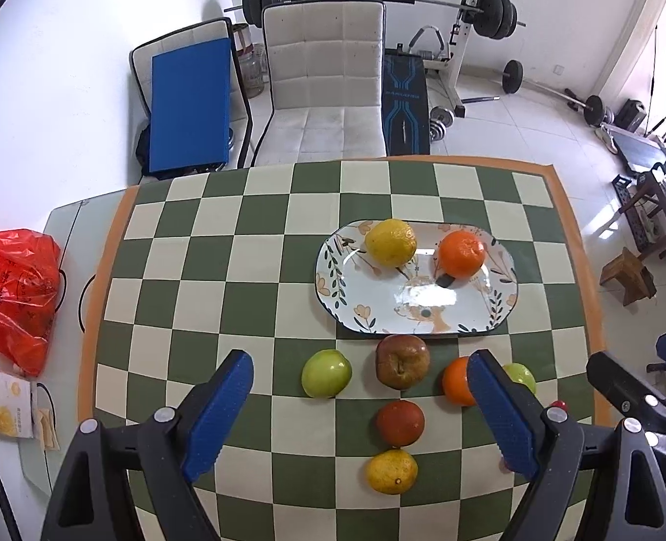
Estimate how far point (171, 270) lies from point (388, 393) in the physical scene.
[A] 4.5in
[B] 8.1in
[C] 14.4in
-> C
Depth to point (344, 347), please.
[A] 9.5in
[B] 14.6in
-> B
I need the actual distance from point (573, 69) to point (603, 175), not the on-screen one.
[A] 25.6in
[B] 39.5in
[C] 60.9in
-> B
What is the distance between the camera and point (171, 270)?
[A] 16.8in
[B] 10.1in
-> A
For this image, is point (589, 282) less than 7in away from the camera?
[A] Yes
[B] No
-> B
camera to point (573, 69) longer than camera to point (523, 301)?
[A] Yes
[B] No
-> A
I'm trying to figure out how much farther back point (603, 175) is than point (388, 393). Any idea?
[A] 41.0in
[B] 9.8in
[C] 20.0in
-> A
